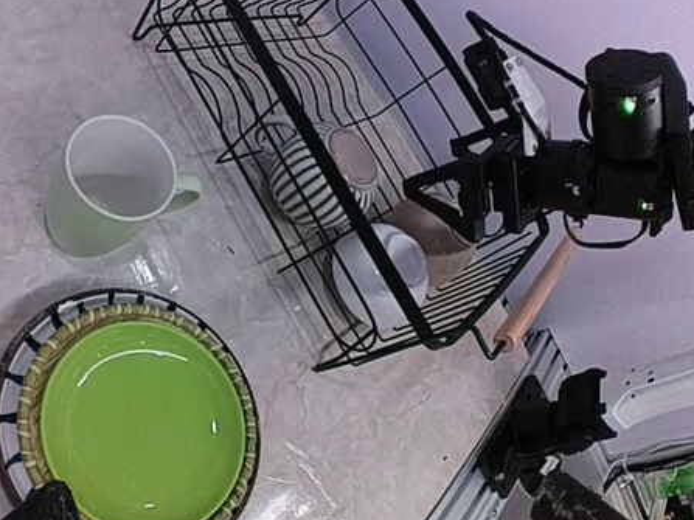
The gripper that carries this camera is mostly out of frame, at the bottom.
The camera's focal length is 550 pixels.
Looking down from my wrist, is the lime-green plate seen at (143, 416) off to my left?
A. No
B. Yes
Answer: B
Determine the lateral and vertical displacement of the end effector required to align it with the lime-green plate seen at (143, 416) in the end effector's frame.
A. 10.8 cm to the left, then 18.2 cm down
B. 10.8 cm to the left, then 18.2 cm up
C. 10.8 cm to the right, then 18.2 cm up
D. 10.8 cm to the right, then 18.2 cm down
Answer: A
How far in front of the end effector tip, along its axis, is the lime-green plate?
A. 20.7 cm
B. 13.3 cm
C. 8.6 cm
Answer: A
